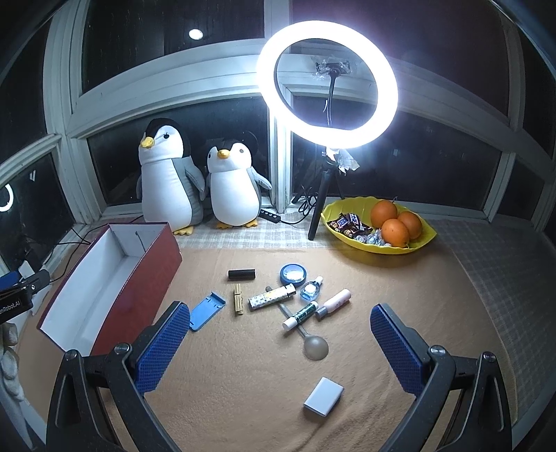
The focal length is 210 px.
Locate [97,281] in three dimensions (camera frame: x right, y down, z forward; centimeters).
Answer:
(-40.9, 9.0, 34.8)

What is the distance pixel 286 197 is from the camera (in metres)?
0.580

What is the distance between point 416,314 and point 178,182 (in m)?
0.588

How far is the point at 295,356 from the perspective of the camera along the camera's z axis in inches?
11.31

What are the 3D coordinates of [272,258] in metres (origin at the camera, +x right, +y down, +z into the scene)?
(-0.014, 0.037, 0.454)

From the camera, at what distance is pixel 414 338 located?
0.232 feet

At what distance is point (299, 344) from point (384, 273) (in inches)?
9.29

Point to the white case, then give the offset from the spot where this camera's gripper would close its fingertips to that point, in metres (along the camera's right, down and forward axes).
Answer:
(324, 396), offset (0.057, 0.162, 0.089)

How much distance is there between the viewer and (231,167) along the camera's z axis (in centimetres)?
45.5

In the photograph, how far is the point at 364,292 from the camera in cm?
37.6

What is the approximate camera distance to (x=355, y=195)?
62.0 cm

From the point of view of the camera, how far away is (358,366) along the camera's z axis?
0.267m

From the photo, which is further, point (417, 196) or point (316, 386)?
point (417, 196)

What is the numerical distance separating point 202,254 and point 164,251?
0.345ft

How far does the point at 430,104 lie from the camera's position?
0.367 metres

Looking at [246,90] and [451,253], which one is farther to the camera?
[451,253]

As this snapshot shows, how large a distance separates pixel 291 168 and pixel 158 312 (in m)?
0.452

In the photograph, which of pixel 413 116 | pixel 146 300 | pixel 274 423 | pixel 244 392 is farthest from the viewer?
pixel 413 116
